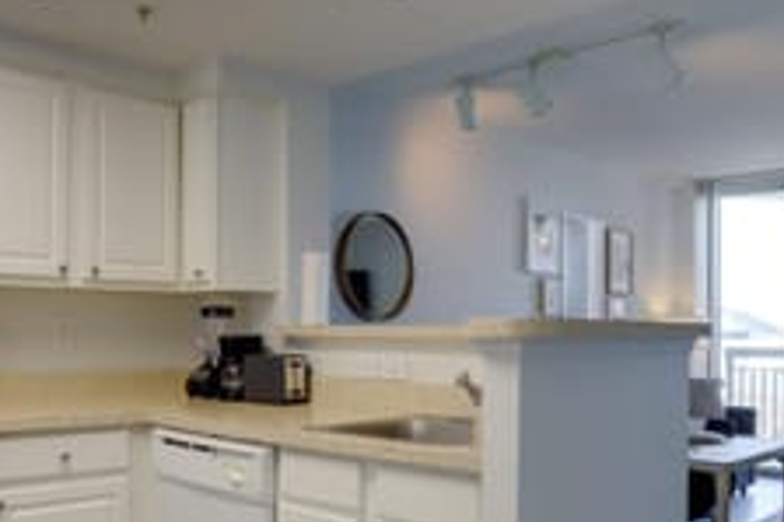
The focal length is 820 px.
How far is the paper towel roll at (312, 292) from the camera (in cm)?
345.3
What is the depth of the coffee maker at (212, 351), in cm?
344.9
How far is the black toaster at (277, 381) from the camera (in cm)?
314.5
